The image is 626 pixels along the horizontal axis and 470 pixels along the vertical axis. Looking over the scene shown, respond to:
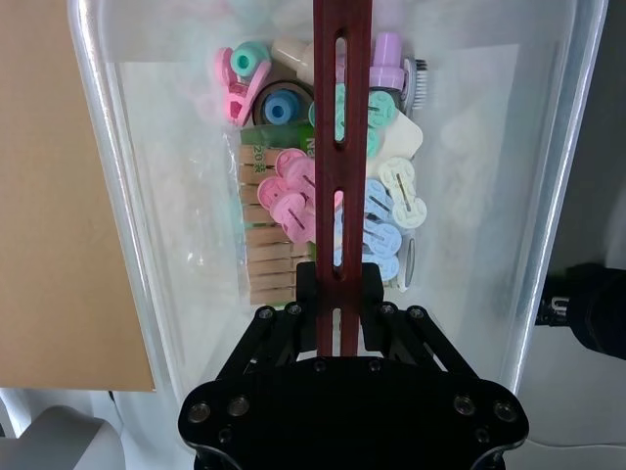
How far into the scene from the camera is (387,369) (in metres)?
0.12

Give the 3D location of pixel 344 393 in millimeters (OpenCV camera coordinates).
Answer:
(10, 46, 113)

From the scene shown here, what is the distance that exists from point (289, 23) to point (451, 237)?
0.703ft

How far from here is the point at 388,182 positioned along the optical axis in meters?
0.29

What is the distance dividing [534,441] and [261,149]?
1.41 metres

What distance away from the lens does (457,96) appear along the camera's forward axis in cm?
29.7

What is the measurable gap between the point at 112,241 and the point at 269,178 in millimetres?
207

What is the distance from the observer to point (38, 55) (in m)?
0.32

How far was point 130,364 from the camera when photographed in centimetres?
45.2

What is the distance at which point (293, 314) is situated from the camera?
15.1 centimetres

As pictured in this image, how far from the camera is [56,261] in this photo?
39.9 centimetres

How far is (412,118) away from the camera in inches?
12.14

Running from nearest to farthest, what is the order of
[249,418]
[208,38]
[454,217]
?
[249,418]
[208,38]
[454,217]

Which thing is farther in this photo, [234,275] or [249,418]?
[234,275]

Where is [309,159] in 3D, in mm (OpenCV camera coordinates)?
(-1, -53, 268)

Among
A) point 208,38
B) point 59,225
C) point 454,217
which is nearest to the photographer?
point 208,38

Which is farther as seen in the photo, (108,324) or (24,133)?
(108,324)

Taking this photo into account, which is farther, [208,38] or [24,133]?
[24,133]

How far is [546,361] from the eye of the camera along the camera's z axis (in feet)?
3.48

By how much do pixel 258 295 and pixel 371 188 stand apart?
129mm

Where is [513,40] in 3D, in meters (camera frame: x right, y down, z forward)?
(0.143, -0.138, 0.269)

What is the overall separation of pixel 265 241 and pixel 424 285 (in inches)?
6.20

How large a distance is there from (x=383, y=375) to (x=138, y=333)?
393 millimetres
